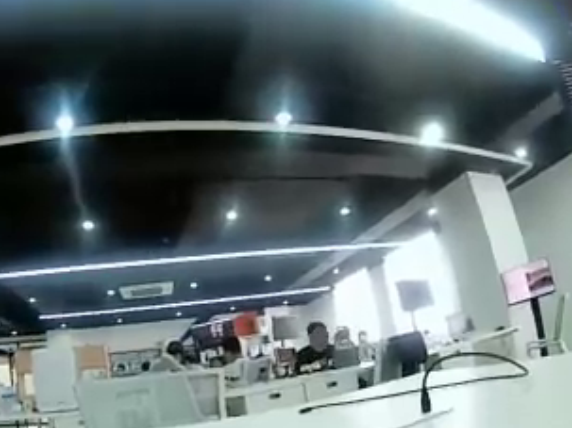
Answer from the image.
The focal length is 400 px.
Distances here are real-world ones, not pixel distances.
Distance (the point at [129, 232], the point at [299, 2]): 3.50 m
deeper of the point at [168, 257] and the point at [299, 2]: The point at [168, 257]
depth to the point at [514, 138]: 4.13 m
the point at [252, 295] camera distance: 5.85 m
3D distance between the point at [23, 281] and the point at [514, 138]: 6.61 m
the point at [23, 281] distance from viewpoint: 4.60 m
